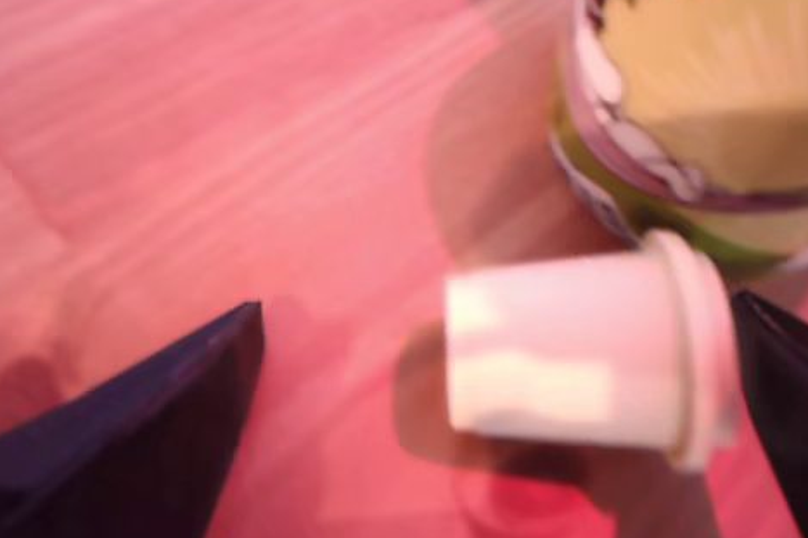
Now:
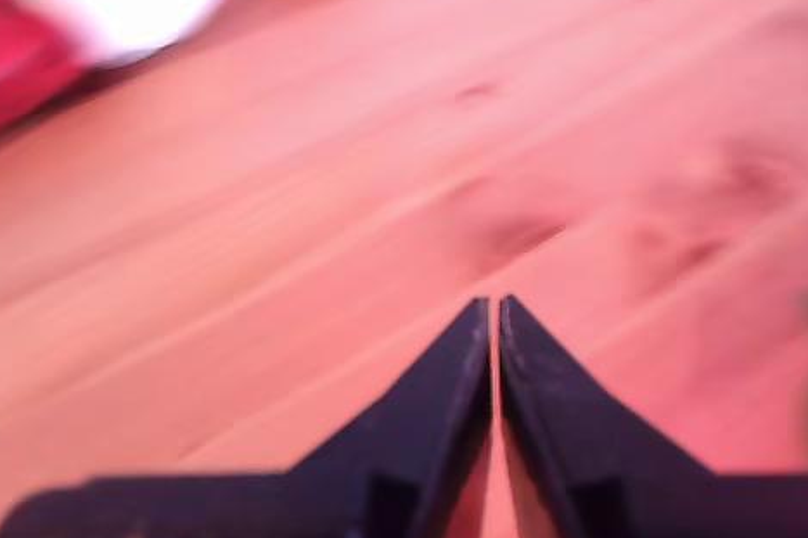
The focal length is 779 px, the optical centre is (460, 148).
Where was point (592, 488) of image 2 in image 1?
on the gripper
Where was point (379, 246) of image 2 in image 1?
out of view
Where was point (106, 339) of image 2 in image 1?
out of view
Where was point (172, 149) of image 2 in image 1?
out of view
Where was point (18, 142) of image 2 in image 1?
out of view
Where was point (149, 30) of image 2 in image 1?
out of view
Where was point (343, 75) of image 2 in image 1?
out of view
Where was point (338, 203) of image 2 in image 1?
out of view
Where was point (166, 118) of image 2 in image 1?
out of view
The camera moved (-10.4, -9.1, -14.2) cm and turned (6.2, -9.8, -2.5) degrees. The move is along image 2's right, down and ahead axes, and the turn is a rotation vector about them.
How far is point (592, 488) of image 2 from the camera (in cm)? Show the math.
Same point in image 1: it moves with the camera, so can't triangulate
Depth ≈ 6.4 cm
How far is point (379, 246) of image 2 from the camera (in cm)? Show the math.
Same point in image 1: out of view, so can't triangulate
Depth ≈ 34.4 cm
